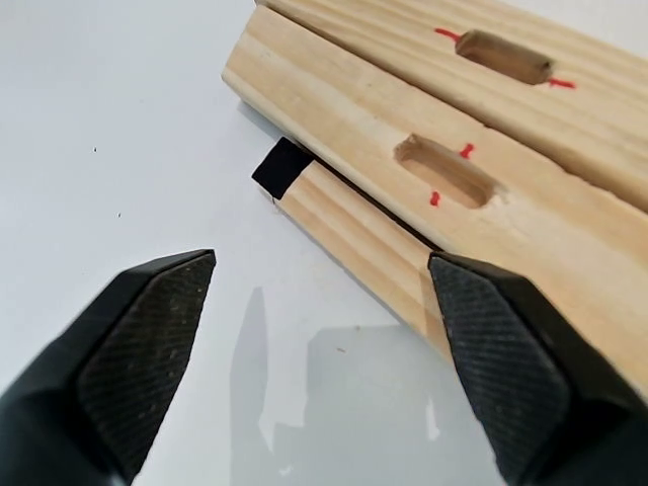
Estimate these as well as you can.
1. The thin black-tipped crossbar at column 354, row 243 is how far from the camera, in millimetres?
120 millimetres
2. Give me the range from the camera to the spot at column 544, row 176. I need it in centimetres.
9.3 centimetres
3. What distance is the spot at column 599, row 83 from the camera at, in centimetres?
9.1 centimetres
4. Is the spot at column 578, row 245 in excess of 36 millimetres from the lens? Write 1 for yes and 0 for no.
1
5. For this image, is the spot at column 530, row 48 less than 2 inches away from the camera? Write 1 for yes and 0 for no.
0
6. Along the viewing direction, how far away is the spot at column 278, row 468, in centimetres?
12.2 centimetres
